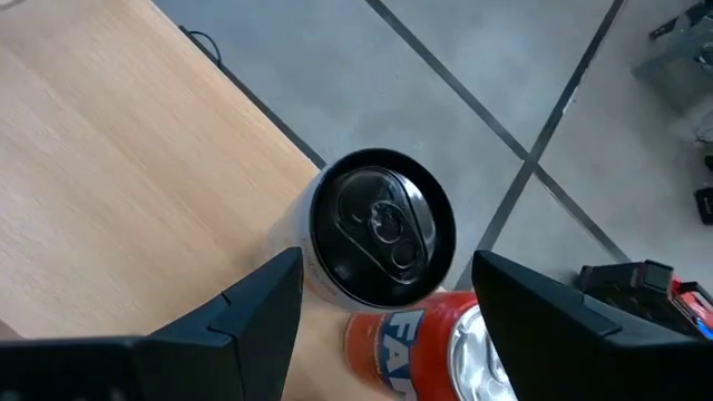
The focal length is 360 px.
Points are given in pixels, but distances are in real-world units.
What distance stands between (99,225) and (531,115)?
2156 millimetres

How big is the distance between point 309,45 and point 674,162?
2693 mm

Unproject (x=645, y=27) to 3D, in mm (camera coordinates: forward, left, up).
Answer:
(2881, -2273, 1399)

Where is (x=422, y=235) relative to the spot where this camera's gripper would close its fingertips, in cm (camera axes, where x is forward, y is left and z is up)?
(1.3, -0.9, 0.7)

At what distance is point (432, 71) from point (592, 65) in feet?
4.598

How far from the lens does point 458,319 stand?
16.3 centimetres

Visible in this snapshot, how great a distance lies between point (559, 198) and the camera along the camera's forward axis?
193.4cm

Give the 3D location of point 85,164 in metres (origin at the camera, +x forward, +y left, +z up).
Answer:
(0.221, 0.173, 0.022)

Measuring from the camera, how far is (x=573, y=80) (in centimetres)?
227.4

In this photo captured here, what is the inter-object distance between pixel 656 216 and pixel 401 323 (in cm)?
280.5

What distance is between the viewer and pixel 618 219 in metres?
2.113

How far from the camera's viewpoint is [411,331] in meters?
0.177

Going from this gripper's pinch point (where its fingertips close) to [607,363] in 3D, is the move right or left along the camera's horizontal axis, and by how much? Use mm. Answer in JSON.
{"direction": "right", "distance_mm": 29}

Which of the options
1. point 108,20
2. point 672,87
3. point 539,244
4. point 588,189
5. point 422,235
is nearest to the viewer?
point 422,235

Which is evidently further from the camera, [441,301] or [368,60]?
[368,60]

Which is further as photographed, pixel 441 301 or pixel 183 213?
pixel 183 213

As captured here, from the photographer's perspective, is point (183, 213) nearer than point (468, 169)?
Yes

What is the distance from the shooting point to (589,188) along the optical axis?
207.1 centimetres

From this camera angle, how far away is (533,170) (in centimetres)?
189.6

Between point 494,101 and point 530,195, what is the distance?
525 mm

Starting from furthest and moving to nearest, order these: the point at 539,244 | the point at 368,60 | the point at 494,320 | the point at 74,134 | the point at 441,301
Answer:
the point at 539,244 > the point at 368,60 > the point at 74,134 > the point at 441,301 > the point at 494,320

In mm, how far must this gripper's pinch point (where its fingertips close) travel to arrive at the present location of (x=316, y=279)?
28

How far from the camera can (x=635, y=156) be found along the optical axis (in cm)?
236.1

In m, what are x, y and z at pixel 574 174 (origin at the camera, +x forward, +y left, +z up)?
(2.038, -1.195, 0.149)

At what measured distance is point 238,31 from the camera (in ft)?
4.569

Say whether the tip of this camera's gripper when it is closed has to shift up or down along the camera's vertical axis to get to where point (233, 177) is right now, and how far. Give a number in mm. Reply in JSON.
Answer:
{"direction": "up", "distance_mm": 35}
